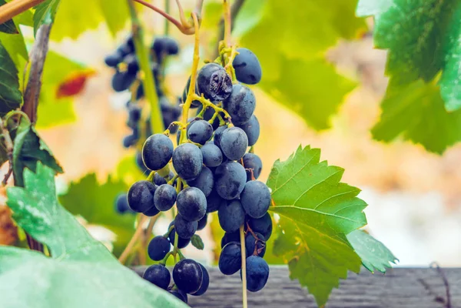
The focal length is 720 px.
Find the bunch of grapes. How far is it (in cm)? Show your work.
Position in the image: (210, 182)
Endpoints: (194, 295), (238, 50)
Span in the image = √((238 − 194)² + (295 − 50)²) = 249 px
Actual span ≈ 13.0 cm
Depth = focal length × actual span ÷ span in the image = 720 × 13.0 ÷ 249 = 37.6 cm
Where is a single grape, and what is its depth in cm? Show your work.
Position in the image: (240, 104)
Endpoints: (239, 124), (240, 84)
Span in the image = √((240 − 239)² + (124 − 84)²) = 40 px
Actual span ≈ 2.1 cm
Depth = focal length × actual span ÷ span in the image = 720 × 2.1 ÷ 40 = 37.8 cm
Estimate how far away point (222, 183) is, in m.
0.375
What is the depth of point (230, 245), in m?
0.388
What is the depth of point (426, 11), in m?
0.446
